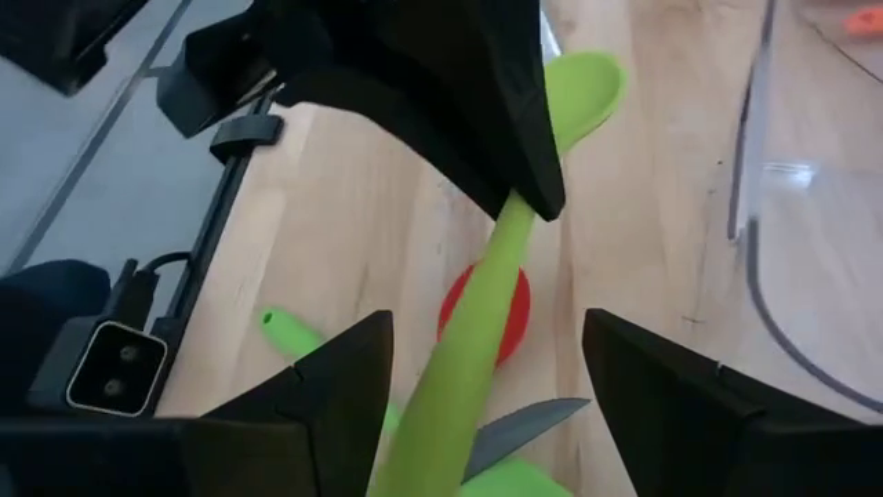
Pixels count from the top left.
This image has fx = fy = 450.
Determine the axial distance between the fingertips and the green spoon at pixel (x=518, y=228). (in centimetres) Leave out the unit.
2.7
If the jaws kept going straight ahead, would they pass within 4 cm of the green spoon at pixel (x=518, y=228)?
Yes
